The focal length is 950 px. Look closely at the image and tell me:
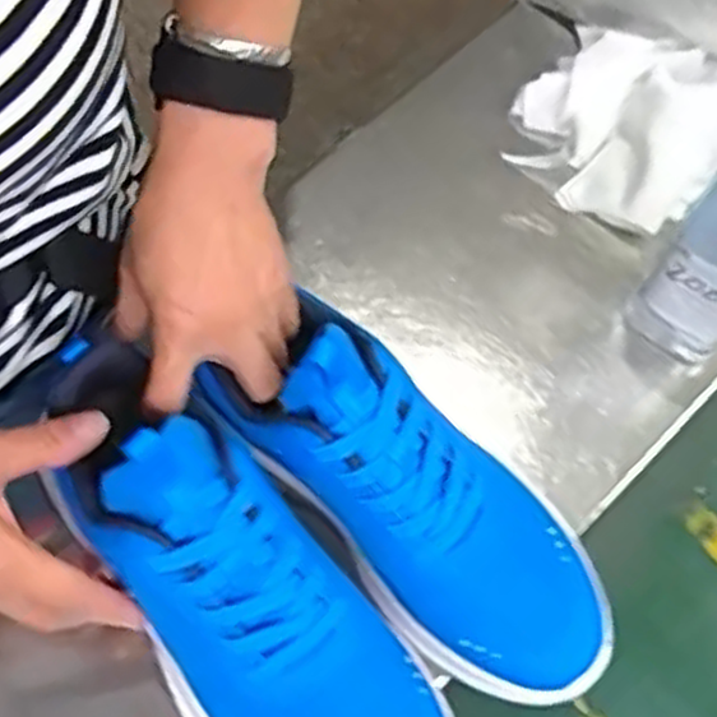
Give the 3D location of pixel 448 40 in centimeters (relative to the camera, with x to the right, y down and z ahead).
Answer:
(13.6, -48.3, 143.4)

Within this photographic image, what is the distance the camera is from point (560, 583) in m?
0.461

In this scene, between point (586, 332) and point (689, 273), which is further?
point (586, 332)

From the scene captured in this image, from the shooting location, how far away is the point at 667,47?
610 mm

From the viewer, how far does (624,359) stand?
560 mm

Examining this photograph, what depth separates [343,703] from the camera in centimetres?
42.0

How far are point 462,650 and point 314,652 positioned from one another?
75 millimetres

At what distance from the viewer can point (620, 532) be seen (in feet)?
1.793

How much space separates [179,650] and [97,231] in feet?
0.670

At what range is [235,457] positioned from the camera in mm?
418

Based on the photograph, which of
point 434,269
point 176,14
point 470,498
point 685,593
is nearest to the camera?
point 176,14

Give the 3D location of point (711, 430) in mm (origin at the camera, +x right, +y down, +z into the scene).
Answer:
(205, 41, 566)

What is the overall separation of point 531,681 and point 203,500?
0.175 m

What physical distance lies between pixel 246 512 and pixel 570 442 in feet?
0.698

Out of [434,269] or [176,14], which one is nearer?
[176,14]

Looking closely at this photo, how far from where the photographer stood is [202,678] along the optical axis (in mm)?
432

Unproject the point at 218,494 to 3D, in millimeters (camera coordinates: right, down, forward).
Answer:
(-60, 58, 406)

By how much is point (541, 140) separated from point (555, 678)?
1.083 ft

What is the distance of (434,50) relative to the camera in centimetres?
144.1

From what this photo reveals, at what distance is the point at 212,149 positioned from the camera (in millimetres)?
399

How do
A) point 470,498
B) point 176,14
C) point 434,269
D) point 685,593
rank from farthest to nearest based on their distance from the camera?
point 434,269
point 685,593
point 470,498
point 176,14

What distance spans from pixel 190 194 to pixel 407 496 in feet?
0.538

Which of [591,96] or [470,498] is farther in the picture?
[591,96]
